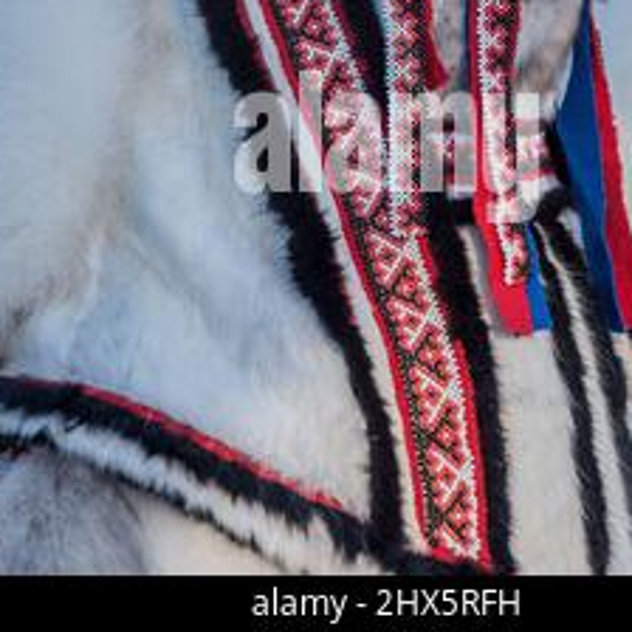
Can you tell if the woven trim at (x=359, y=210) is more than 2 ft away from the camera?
Yes
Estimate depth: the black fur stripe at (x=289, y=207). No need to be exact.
4 ft
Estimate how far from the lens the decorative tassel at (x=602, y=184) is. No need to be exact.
4 ft
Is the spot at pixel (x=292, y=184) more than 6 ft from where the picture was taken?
No
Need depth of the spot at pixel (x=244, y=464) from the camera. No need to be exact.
4 ft
